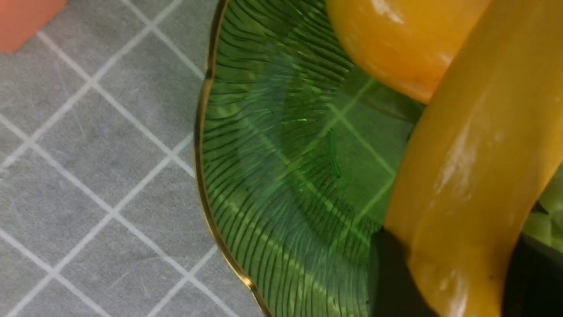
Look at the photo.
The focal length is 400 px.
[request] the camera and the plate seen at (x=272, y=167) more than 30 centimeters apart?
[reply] Nope
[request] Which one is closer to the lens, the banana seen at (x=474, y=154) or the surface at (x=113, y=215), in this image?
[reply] The banana seen at (x=474, y=154)
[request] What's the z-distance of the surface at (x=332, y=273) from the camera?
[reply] 22.3 centimeters
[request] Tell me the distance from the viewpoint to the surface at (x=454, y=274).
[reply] 10.2 centimeters
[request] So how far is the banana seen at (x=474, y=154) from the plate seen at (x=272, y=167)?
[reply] 12.7 centimeters
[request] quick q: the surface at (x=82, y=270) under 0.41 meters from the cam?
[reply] Yep
